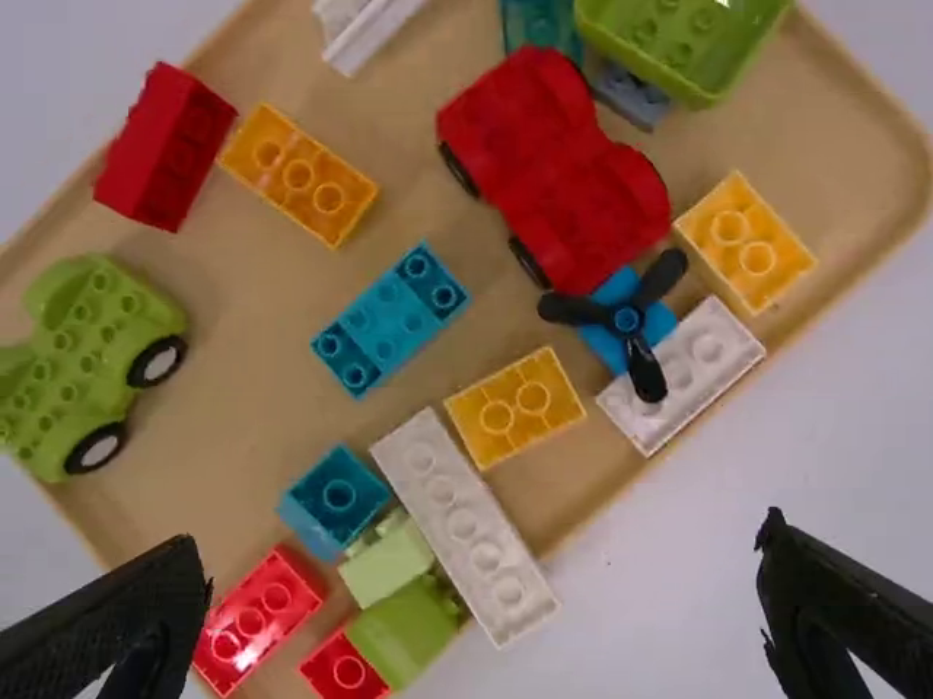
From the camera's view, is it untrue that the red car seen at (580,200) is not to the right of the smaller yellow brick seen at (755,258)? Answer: no
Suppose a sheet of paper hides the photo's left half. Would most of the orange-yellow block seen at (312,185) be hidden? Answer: yes
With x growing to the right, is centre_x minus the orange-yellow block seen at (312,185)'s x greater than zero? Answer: yes
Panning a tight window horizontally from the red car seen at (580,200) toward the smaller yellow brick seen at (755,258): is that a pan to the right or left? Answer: right
